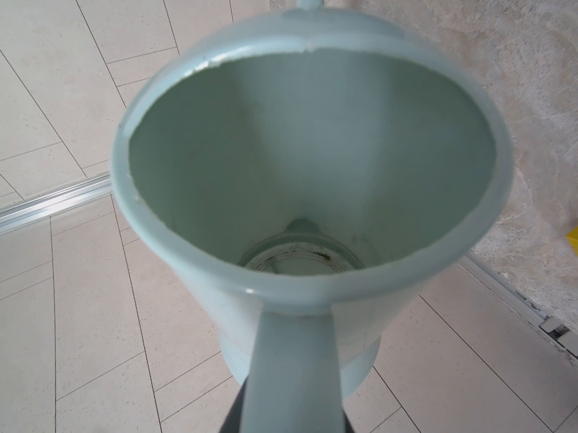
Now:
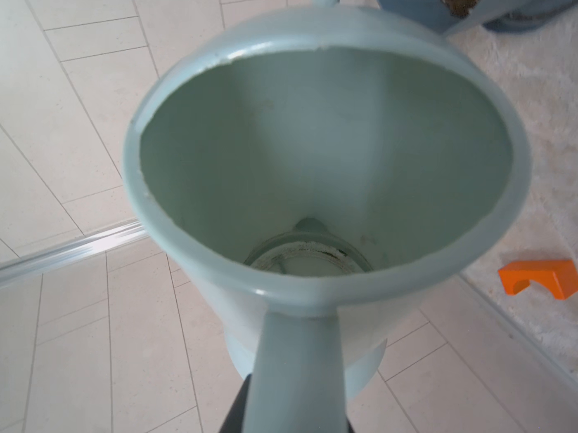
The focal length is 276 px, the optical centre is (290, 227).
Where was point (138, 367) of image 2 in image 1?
[83, 321]
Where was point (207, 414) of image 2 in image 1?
[155, 356]
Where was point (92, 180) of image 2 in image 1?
[23, 136]
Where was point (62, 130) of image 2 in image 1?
out of view
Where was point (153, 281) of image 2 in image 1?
[101, 240]
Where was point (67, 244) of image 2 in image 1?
[5, 210]
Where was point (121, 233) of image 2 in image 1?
[64, 196]
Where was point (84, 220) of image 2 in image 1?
[21, 183]
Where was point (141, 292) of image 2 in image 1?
[88, 252]
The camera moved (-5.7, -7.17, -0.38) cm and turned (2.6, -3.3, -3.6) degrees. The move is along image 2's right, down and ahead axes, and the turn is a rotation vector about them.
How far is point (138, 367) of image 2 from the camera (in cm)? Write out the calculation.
Match in image 1: (83, 321)
Lens distortion: small, but non-square pixels can throw off triangulation
Depth by eye ≈ 43.0 cm
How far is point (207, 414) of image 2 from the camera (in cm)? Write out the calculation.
Match in image 1: (155, 356)
Lens distortion: small, but non-square pixels can throw off triangulation
Depth by eye ≈ 38.2 cm
